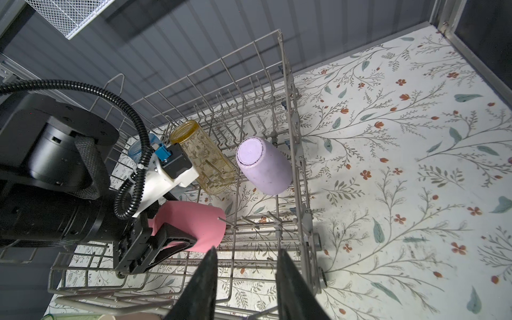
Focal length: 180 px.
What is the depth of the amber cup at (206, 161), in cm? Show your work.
Actual span ~ 15.3 cm
Edge pixels: (181, 124), (226, 189)
Apparent span = sqrt((226 - 181)**2 + (189 - 124)**2) = 79 px
Distance from the camera = focal length * actual span / apparent span = 180 * 15.3 / 79 = 34.9 cm
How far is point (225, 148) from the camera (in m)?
0.521
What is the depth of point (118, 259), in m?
0.213
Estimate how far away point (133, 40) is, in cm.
52.0
